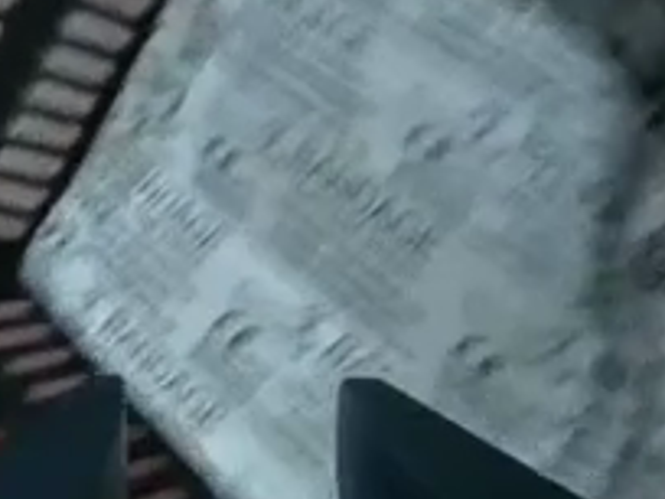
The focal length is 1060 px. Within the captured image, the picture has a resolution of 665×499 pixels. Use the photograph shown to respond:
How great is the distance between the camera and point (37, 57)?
173mm

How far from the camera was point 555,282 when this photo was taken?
147 millimetres

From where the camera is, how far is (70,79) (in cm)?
18.0

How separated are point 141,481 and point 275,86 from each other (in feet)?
0.22

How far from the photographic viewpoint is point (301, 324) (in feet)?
0.54

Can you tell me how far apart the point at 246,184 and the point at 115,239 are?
28mm

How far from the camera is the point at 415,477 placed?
3.34 inches

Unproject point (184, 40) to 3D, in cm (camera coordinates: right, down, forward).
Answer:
(-2.5, -3.5, 17.8)

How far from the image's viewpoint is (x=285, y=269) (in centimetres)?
16.6

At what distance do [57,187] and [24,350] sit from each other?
32 mm

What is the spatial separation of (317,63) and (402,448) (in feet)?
0.29

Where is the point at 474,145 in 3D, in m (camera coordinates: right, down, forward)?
(0.019, -0.015, 0.154)

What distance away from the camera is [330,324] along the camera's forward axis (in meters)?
0.16

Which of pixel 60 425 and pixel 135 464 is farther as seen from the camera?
pixel 135 464

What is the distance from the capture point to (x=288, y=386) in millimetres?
163

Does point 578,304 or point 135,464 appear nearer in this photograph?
point 578,304

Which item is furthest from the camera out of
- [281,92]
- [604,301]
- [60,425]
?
[281,92]

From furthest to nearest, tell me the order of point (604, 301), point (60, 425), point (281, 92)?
point (281, 92), point (604, 301), point (60, 425)

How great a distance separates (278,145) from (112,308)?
42mm

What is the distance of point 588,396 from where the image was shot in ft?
0.47

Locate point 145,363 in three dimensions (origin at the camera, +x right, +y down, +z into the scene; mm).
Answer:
(-32, 19, 176)

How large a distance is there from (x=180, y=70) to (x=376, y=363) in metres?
0.06

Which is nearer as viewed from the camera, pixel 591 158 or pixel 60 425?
pixel 60 425
